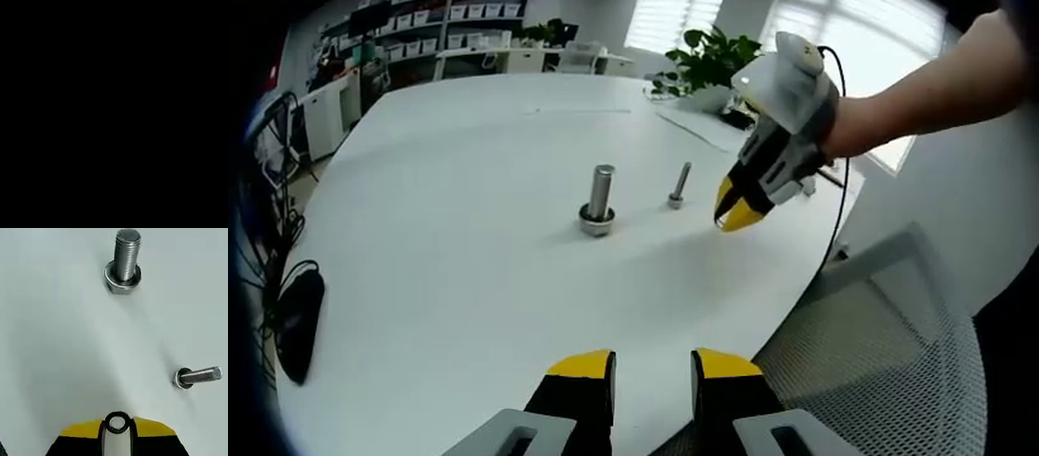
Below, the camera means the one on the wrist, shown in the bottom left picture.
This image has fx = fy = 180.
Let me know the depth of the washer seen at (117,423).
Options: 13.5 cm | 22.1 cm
13.5 cm
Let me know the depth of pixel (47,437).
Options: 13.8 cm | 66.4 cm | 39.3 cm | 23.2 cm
13.8 cm
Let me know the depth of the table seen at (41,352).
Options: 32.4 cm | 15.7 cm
15.7 cm
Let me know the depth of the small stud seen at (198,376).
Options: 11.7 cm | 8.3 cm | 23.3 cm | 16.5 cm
11.7 cm
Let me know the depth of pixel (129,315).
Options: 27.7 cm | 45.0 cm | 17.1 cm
17.1 cm
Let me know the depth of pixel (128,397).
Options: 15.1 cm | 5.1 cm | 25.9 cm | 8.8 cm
15.1 cm
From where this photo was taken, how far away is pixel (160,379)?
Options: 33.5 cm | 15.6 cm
15.6 cm
